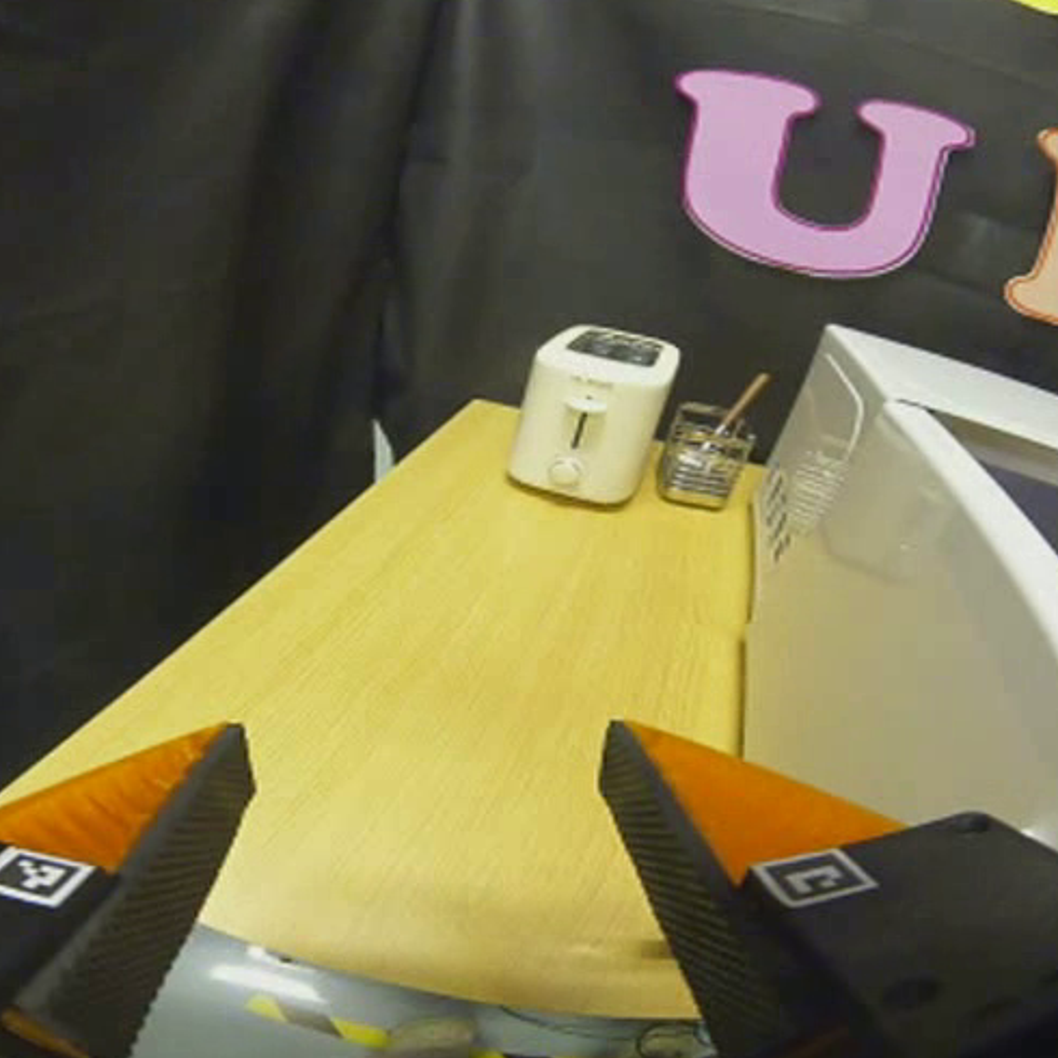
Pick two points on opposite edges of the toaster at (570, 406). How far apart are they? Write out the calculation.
True span ≈ 12.9 cm
Opposite edges: (523, 393), (655, 431)
Apparent span = √((655 - 523)² + (431 - 393)²) = 137 px
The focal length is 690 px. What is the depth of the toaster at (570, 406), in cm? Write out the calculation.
Depth = focal length × true span / apparent span = 690 × 12.9 / 137 = 65.0 cm
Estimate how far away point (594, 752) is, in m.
0.37
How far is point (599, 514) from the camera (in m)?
0.65
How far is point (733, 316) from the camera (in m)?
0.73
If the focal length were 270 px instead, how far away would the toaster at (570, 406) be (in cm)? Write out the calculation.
Depth = focal length × true span / apparent span = 270 × 12.9 / 137 = 25.4 cm
